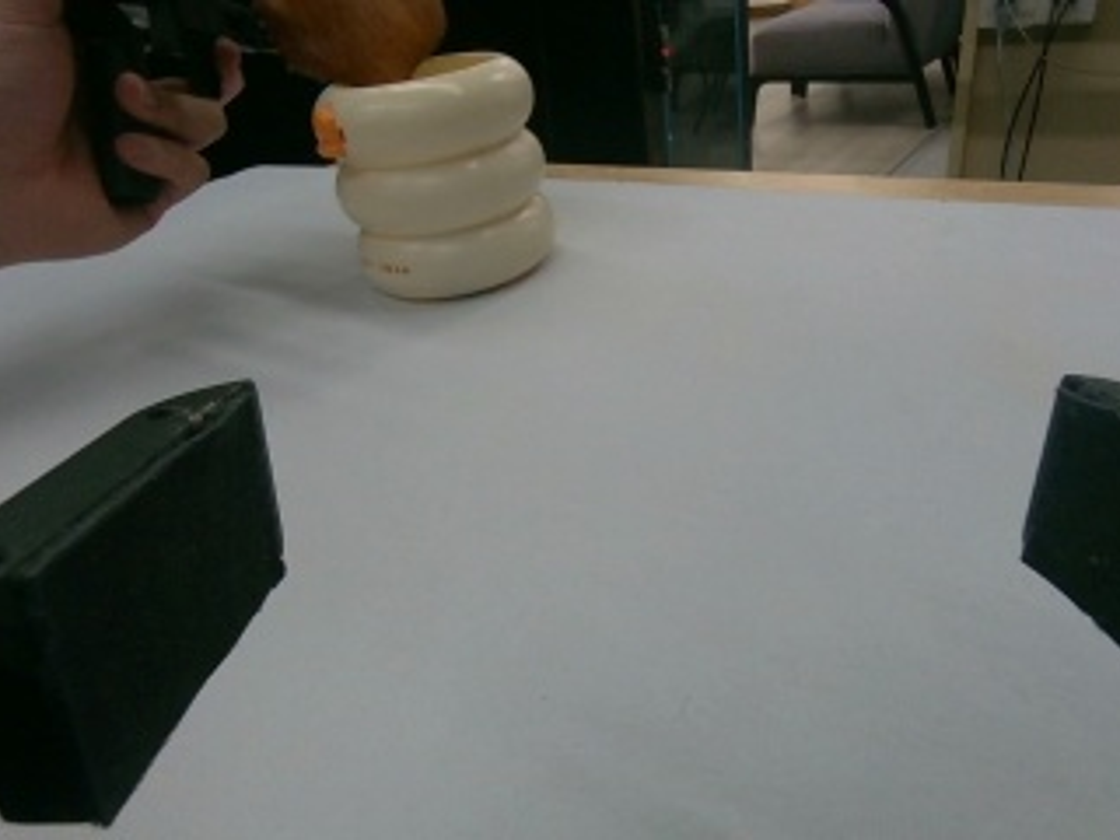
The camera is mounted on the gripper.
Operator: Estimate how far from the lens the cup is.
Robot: 34.0 cm from the camera.
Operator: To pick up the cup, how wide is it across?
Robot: roughly 9.8 cm
